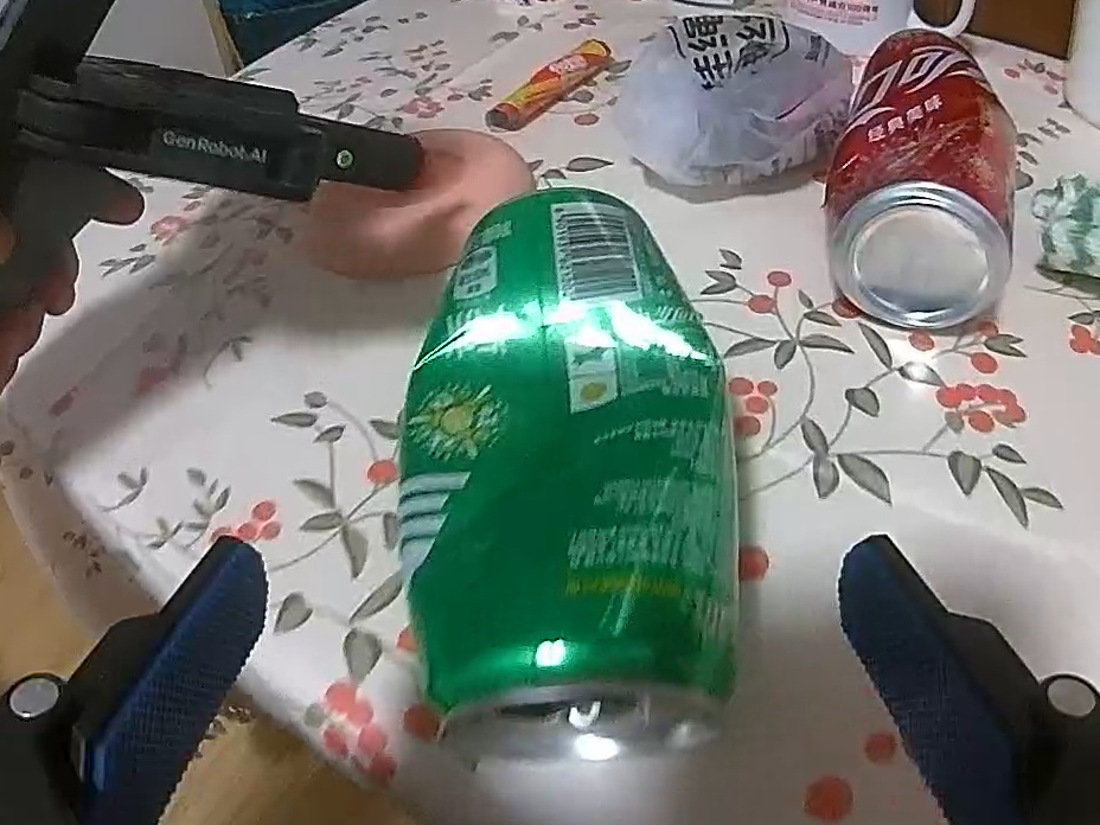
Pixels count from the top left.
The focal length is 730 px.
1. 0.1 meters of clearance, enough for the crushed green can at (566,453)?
Yes
